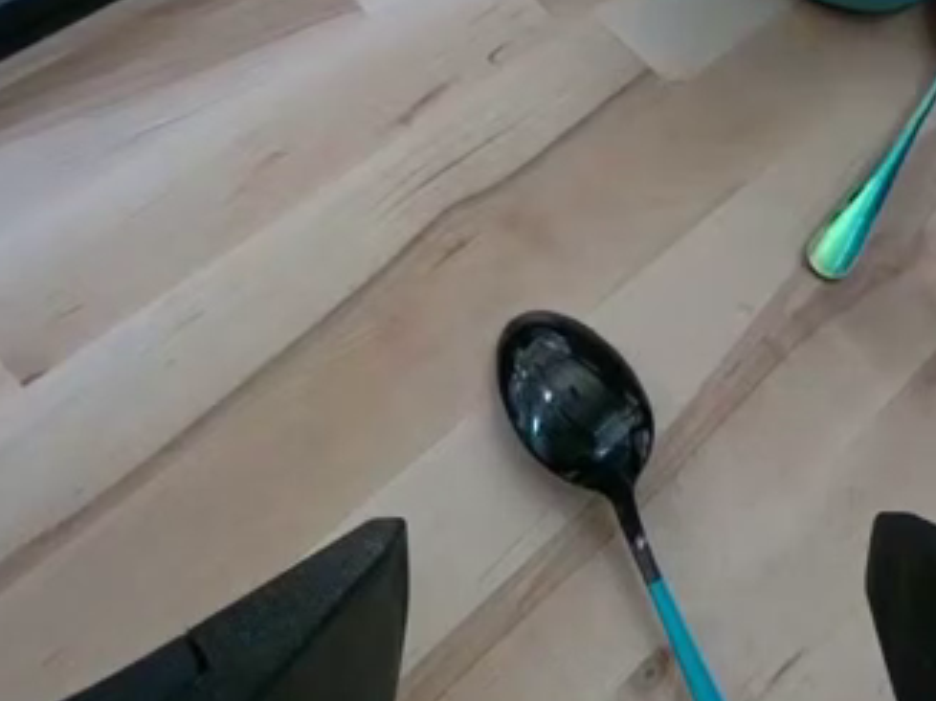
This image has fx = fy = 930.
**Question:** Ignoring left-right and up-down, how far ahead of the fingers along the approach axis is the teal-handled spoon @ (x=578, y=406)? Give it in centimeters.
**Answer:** 16.1

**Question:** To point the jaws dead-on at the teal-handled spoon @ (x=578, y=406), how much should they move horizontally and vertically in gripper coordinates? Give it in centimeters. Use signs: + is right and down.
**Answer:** -0.4, 4.3

